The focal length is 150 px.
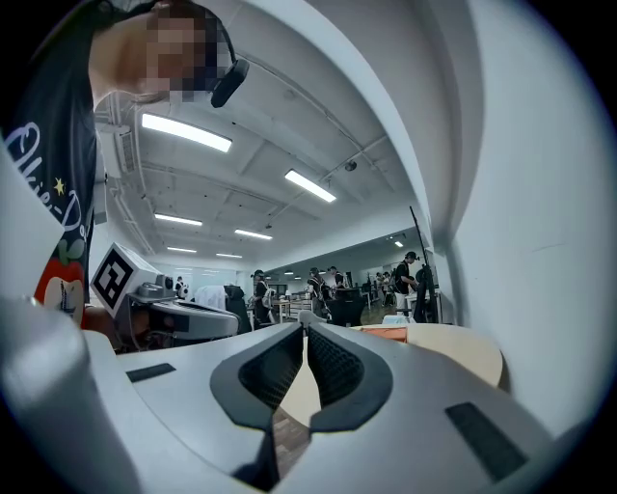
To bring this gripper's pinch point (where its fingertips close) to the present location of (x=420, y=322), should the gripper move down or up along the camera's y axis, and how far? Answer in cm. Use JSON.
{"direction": "down", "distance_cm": 79.8}

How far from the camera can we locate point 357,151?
2.205m

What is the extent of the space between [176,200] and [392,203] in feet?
18.872

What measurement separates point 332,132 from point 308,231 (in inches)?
132.82

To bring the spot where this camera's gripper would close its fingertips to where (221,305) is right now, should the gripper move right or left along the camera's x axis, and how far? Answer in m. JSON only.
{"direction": "left", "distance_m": 0.987}

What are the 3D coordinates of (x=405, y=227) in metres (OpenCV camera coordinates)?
(2.212, -0.483, 2.881)

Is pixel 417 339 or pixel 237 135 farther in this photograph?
pixel 237 135

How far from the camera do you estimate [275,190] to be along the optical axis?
3.343m

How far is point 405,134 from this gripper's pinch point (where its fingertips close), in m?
0.651

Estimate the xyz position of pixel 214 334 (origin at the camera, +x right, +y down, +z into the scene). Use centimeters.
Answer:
(-11.2, 10.4, 14.4)

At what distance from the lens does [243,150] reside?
7.118ft

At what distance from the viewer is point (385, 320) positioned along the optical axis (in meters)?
1.476

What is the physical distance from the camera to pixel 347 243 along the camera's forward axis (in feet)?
12.984

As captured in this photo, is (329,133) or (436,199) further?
(329,133)

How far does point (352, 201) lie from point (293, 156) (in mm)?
2158

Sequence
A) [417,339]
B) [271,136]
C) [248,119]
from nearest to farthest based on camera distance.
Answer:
[417,339]
[248,119]
[271,136]

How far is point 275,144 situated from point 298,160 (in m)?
0.555

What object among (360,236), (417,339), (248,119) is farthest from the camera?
(360,236)

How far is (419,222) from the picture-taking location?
8.696 feet

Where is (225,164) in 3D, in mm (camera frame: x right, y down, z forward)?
(-1588, -1636, 2372)

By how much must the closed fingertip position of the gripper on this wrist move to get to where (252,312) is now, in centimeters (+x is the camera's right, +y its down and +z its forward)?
(-109.8, 122.7, 258.8)

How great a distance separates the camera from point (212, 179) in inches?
105.12

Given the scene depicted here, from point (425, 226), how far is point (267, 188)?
3.645m

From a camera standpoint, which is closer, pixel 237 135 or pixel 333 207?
pixel 237 135

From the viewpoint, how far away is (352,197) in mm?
3718

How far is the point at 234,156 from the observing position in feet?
7.398

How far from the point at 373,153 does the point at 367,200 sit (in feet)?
5.404
